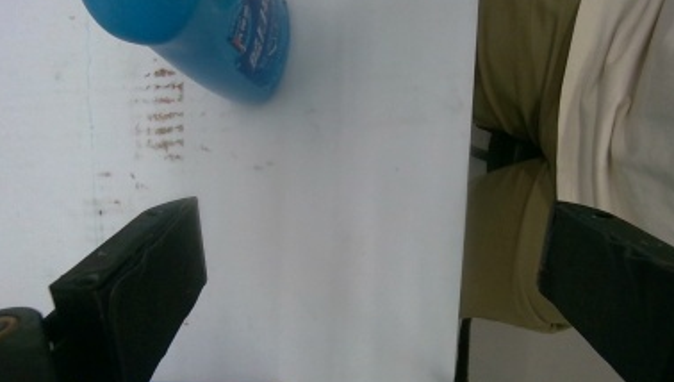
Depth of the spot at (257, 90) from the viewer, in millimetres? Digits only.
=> 258
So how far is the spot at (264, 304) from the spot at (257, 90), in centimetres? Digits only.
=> 16.9
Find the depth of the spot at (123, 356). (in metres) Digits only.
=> 0.064
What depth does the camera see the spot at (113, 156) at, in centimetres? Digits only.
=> 30.8
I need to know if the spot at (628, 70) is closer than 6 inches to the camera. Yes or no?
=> No
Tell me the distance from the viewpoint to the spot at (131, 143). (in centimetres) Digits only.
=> 30.6
